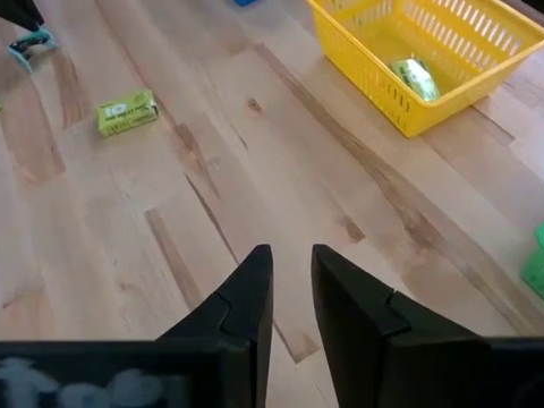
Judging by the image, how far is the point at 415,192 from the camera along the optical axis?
0.900 feet

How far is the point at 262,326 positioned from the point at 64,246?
0.267 metres

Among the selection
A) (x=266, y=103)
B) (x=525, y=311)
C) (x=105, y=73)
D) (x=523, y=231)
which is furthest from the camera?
(x=105, y=73)

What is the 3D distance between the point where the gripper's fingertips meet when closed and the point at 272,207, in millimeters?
172

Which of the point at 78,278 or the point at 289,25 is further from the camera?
the point at 289,25

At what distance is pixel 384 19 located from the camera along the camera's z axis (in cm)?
35.5

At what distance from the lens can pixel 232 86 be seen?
34.4 cm

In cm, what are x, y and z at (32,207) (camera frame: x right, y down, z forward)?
(-20.1, 0.3, 30.3)

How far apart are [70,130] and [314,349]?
0.947 ft

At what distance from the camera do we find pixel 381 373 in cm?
6.4

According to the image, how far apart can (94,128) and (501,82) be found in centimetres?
34.9

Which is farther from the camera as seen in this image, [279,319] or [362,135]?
[362,135]

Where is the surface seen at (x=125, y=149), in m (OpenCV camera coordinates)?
(-0.130, -0.049, 0.322)

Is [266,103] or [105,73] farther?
[105,73]

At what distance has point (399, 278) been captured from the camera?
246 mm

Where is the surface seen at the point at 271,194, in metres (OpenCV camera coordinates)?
(0.000, -0.007, 0.286)

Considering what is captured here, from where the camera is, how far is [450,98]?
0.242 meters

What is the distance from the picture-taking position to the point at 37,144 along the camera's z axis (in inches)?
13.21

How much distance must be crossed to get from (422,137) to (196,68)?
8.66 inches

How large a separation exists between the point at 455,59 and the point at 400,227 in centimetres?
17.0

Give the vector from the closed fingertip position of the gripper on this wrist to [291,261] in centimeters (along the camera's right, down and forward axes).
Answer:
(0.6, 2.2, 15.0)

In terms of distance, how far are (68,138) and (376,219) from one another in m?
0.281

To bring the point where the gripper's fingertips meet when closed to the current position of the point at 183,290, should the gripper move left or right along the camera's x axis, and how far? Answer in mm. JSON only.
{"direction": "left", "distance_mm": 71}

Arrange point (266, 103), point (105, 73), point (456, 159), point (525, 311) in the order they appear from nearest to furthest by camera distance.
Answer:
1. point (525, 311)
2. point (456, 159)
3. point (266, 103)
4. point (105, 73)

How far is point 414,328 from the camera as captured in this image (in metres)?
0.063

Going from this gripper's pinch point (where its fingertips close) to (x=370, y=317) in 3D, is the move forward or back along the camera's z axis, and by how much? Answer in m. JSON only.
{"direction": "back", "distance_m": 0.042}

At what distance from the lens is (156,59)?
373 mm
